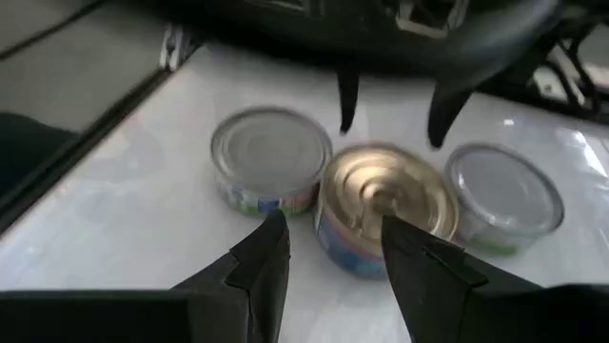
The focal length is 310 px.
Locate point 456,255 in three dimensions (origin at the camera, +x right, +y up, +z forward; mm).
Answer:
(34, -19, 73)

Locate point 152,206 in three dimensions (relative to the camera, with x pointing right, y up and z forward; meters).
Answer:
(-0.107, -0.022, 0.209)

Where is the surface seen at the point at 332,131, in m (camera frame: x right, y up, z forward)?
(0.021, 0.040, 0.291)

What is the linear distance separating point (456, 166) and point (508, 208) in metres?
0.044

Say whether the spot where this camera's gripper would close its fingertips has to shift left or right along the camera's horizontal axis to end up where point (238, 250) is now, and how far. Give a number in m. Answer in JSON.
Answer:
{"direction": "left", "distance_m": 0.028}

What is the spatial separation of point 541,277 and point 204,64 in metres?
0.356

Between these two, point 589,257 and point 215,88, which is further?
point 215,88

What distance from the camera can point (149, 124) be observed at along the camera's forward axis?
0.849 feet

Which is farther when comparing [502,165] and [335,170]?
[502,165]

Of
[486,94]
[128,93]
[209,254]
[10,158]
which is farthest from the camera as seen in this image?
[486,94]

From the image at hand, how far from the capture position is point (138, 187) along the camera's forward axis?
218 mm

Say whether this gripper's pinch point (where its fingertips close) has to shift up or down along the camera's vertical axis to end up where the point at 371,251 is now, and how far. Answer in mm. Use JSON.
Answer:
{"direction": "down", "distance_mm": 23}

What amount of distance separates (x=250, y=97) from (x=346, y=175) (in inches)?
6.08

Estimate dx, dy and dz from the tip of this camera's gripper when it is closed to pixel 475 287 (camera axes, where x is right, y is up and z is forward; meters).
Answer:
(0.021, -0.003, -0.051)

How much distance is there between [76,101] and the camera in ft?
0.867

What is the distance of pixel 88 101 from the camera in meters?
0.266

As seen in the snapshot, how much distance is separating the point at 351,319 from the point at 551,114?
0.361 m

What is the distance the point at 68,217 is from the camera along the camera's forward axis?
0.641 ft

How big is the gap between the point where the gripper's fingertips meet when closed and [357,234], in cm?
6.6

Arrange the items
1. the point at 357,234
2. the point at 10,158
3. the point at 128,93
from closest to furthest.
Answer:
the point at 357,234 → the point at 10,158 → the point at 128,93

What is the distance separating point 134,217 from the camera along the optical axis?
20.2 centimetres

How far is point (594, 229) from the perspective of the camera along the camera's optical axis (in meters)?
0.258

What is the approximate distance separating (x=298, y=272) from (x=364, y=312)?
47mm

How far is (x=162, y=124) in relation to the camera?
261mm

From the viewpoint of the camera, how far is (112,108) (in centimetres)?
26.5

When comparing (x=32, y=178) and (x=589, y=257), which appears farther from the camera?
(x=589, y=257)

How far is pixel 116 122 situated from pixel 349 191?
0.203 meters
